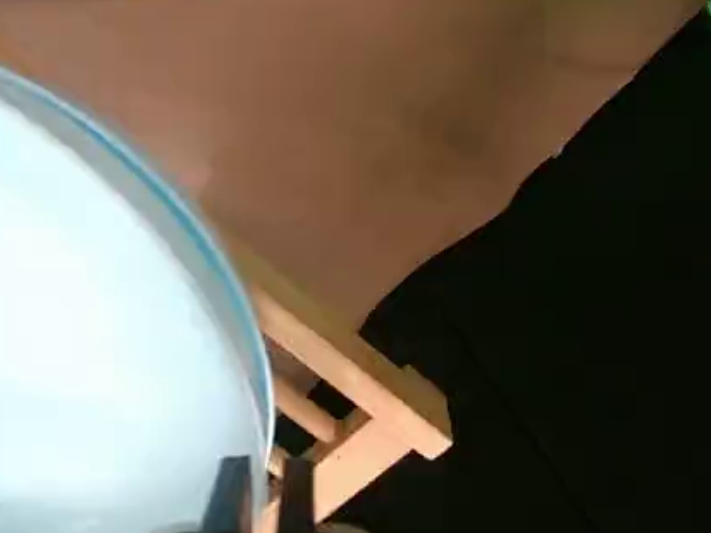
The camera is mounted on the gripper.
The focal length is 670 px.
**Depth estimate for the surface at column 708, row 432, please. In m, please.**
0.541m

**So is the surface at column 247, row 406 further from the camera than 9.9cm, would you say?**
yes

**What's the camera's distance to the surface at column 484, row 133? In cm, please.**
58.0cm

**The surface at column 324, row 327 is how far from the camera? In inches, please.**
7.7in

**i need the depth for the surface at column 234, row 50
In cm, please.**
39.7cm

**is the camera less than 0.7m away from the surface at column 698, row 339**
yes

